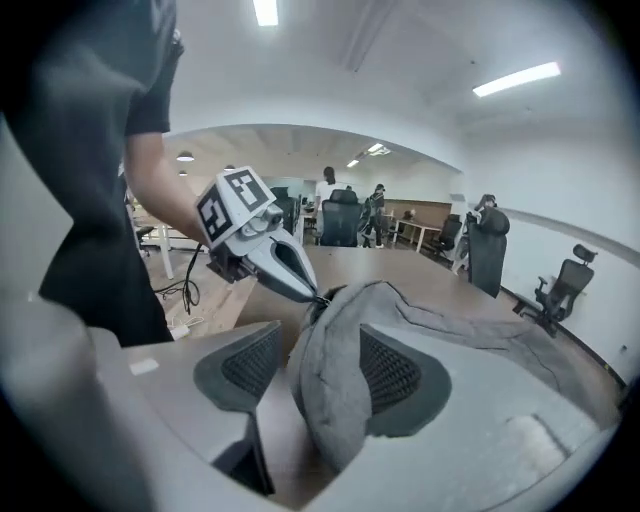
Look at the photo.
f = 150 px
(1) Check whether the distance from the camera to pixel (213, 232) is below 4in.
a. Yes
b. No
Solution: b. No
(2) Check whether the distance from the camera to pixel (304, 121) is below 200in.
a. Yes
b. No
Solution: a. Yes
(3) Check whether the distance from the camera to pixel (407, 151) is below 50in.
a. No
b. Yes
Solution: a. No
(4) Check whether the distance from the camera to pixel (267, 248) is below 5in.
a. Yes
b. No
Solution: b. No
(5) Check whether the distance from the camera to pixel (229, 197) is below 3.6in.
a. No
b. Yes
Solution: a. No
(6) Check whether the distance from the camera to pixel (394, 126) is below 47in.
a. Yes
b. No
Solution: b. No
